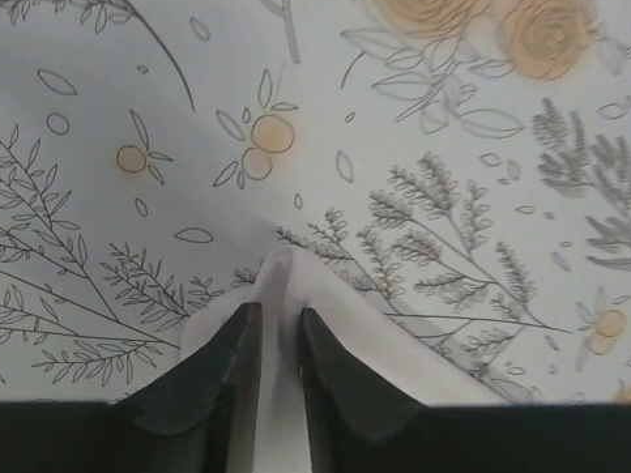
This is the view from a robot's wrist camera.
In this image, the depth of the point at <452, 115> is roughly 6.3 inches.
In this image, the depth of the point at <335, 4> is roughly 5.8 inches.
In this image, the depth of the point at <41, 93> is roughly 5.5 inches.
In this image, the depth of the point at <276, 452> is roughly 7.0 inches.
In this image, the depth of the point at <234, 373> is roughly 3.6 inches.
